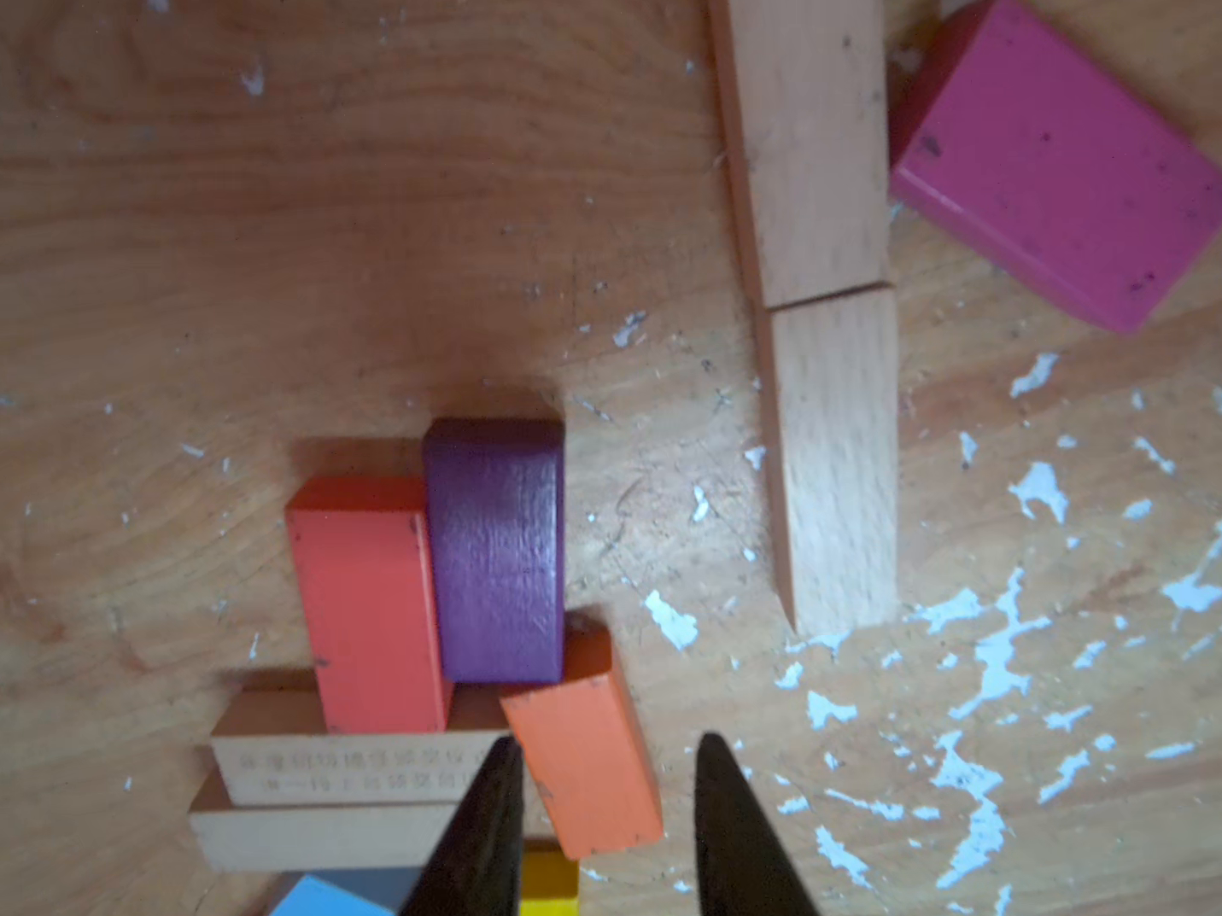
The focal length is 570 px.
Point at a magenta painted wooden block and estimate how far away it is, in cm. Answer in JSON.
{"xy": [1033, 156], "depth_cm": 10.1}
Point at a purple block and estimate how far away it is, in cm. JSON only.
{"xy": [492, 463], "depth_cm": 11.9}
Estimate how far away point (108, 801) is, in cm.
17.1
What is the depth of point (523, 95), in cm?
10.7
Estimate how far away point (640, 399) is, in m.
0.130
